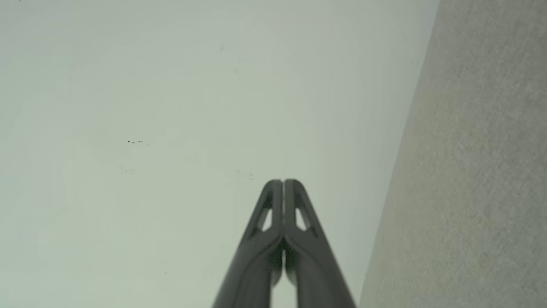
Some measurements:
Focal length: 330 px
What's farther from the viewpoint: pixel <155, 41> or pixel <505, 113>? pixel <155, 41>
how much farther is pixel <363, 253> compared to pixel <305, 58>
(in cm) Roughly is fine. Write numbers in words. twenty-four centimetres
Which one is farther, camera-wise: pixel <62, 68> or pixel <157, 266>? pixel <157, 266>
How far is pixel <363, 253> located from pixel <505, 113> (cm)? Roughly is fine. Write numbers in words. sixty-eight centimetres
